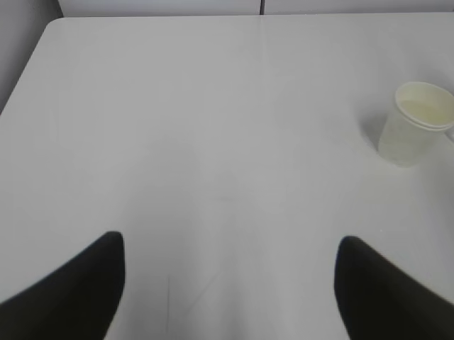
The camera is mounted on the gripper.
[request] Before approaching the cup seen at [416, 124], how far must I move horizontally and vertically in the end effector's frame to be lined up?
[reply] right by 19.9 centimeters, down by 2.8 centimeters
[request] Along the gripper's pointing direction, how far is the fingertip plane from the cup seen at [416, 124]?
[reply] roughly 26.6 centimeters
